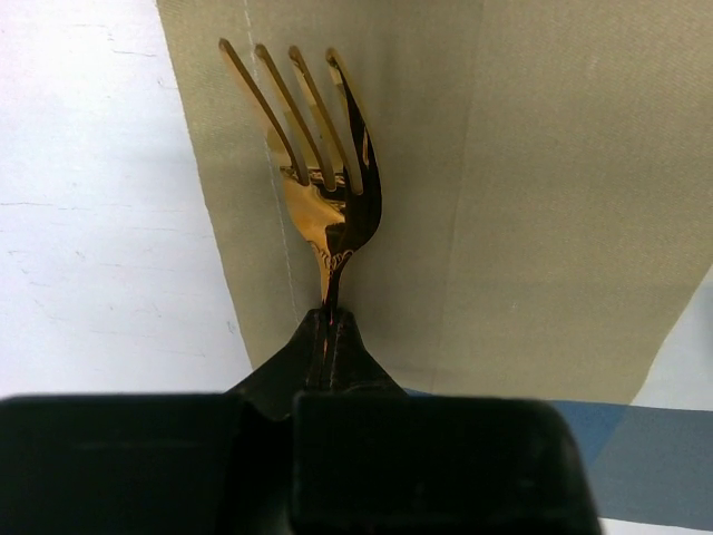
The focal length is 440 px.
how far is the surface at x=175, y=97 from the surface at x=308, y=74 in real life
Use millimetres. No need to be exact.
=> 39 millimeters.
What's the camera depth reading for the fork? Use millimetres. No need to be exact.
=> 111 millimeters.
I'm wondering how far the surface at x=429, y=247 is from the surface at x=146, y=304. Use millimetres. No need to be exact.
=> 112 millimeters.
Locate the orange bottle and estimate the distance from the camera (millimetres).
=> Not in view.
